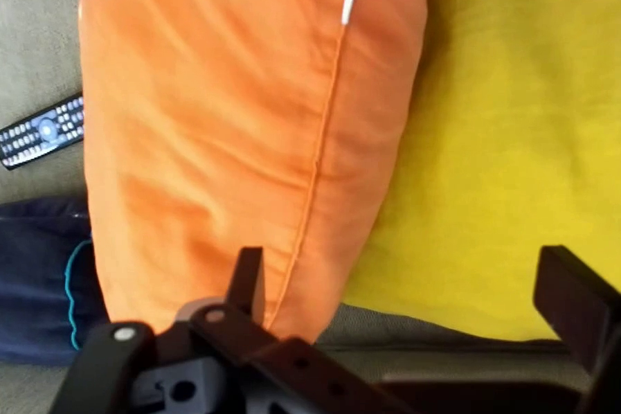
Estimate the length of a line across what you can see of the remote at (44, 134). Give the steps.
Physical span ~ 4.7 cm
Endpoints: (34, 114), (52, 151)
Span in pixels = sqrt((52 - 34)**2 + (151 - 114)**2) = 41 px
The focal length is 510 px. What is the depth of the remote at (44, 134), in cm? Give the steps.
Depth = focal length * physical span / span in pixels = 510 * 4.7 / 41 = 58.5 cm
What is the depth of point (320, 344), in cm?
52.6
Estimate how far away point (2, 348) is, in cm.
53.0
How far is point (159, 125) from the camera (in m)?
0.269
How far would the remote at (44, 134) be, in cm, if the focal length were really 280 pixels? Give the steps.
Depth = focal length * physical span / span in pixels = 280 * 4.7 / 41 = 32.1 cm
